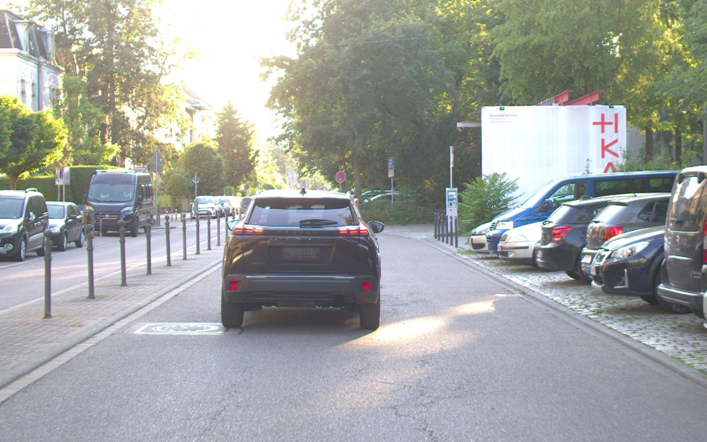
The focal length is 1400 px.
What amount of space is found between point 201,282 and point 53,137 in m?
44.3

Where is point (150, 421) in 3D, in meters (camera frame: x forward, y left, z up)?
(9.38, 1.36, -1.33)

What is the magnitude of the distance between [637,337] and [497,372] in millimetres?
3246

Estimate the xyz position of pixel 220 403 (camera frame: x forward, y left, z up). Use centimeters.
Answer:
(1012, 96, -132)

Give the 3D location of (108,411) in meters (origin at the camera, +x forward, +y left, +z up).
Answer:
(9.82, 1.72, -1.33)

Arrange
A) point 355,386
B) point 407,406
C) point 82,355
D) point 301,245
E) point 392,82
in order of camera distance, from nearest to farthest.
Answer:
point 407,406, point 355,386, point 82,355, point 301,245, point 392,82

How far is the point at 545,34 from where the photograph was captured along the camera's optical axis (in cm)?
5055

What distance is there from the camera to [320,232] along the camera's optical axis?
14563mm

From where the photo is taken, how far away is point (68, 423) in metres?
9.25

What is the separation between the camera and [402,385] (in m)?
11.3

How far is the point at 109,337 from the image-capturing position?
14693mm

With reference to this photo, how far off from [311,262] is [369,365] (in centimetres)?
201

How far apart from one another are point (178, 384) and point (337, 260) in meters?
3.45

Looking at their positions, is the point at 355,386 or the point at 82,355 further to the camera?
the point at 82,355

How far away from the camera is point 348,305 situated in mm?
14962

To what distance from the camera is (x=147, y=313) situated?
17.5 meters

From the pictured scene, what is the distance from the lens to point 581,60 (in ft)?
163

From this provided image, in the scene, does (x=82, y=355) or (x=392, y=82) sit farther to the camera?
(x=392, y=82)

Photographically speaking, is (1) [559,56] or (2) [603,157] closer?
(2) [603,157]

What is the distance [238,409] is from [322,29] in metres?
60.3

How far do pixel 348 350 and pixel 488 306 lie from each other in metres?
5.22

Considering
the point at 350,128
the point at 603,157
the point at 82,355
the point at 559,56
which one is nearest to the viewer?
the point at 82,355

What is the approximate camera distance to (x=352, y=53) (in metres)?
68.0
